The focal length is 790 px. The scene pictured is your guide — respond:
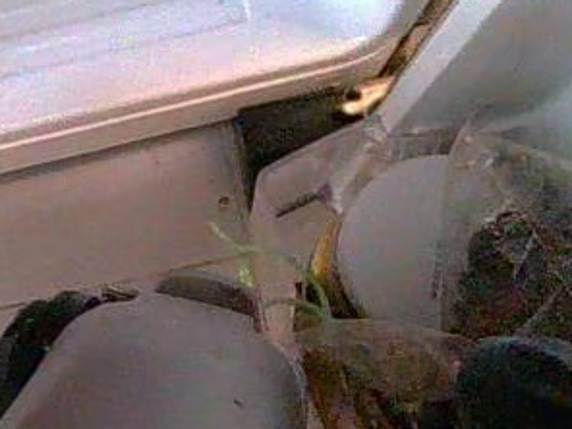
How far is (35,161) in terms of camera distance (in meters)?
0.477

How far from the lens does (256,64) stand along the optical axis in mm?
429

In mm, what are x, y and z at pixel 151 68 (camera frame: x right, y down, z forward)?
(-73, -78, 422)

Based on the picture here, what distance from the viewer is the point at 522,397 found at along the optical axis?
9.3 centimetres

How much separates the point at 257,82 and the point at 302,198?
0.251ft

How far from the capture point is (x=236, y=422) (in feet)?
0.489

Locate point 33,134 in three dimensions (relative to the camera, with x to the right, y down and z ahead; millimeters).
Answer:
(-142, -45, 430)

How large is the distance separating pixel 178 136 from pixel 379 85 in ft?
0.440

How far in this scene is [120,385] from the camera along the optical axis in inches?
5.79

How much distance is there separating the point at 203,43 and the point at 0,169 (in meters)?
0.156

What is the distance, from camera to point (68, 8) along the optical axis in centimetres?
42.0

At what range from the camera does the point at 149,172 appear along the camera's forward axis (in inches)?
19.99

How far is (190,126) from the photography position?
19.64 inches

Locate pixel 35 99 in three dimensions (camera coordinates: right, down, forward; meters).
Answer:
(-0.135, -0.063, 0.415)

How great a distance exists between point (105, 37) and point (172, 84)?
0.145ft

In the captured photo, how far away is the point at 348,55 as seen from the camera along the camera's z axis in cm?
43.1

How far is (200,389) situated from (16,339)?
2.66 inches
